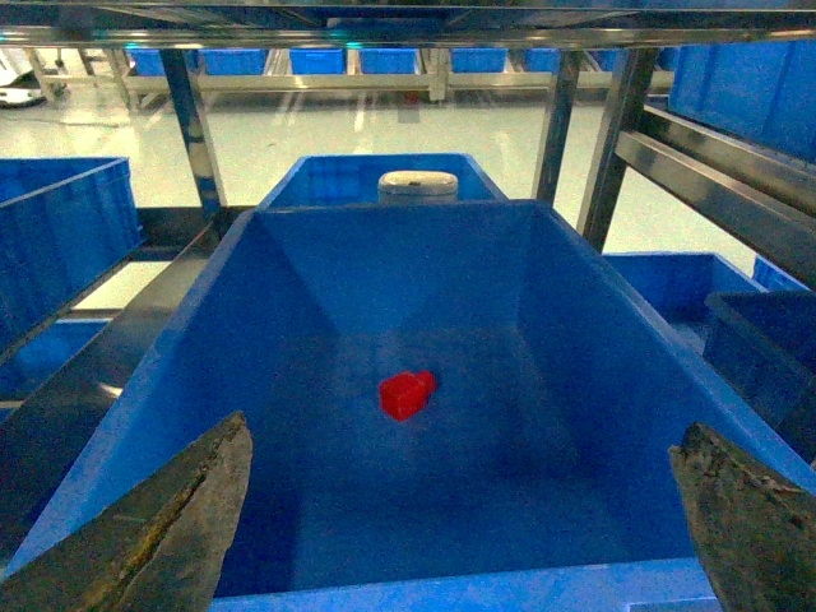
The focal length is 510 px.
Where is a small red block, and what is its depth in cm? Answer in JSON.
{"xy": [408, 394], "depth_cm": 51.9}
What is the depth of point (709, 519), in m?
0.089
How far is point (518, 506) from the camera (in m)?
0.433
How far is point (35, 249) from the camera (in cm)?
71.5
